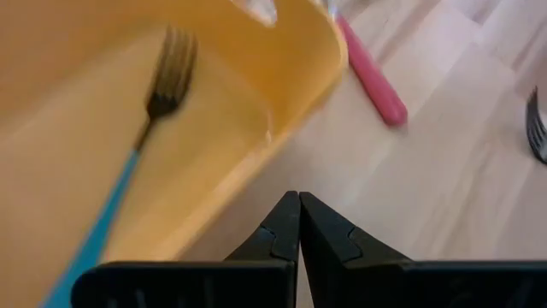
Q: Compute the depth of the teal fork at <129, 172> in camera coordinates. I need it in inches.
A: 6.2 in
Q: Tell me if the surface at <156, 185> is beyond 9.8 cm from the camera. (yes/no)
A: yes
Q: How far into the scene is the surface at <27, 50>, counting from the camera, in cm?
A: 14.1 cm
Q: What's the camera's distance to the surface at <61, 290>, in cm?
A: 13.4 cm
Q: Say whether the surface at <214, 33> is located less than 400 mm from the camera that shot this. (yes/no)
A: yes
